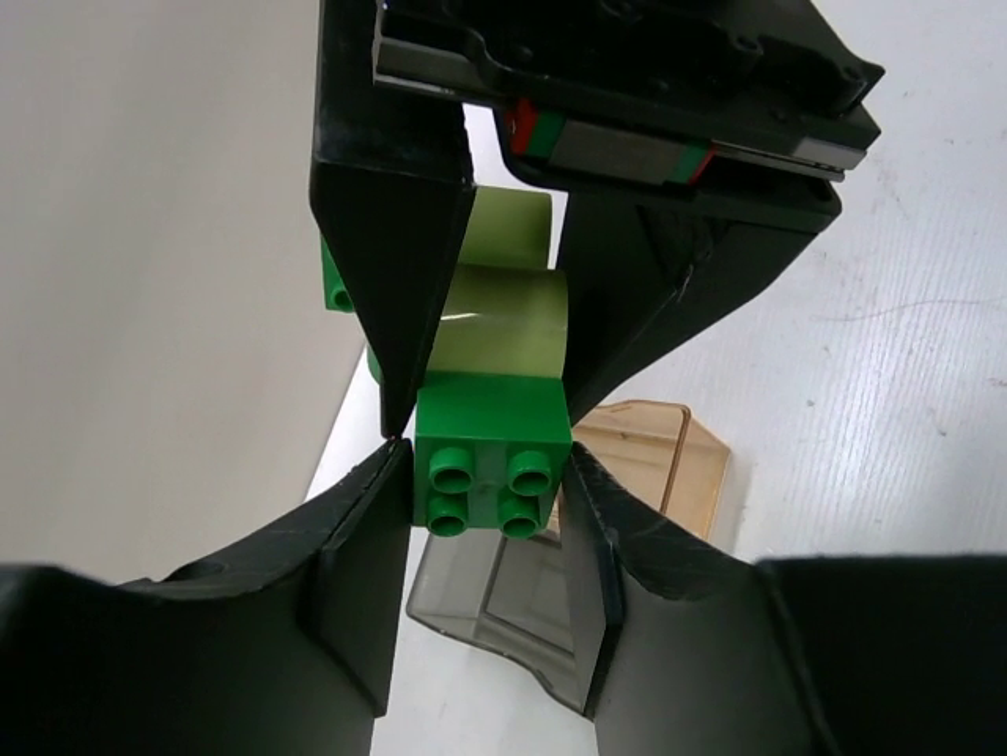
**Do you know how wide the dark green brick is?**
3.1 cm.

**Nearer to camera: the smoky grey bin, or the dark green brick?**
The dark green brick.

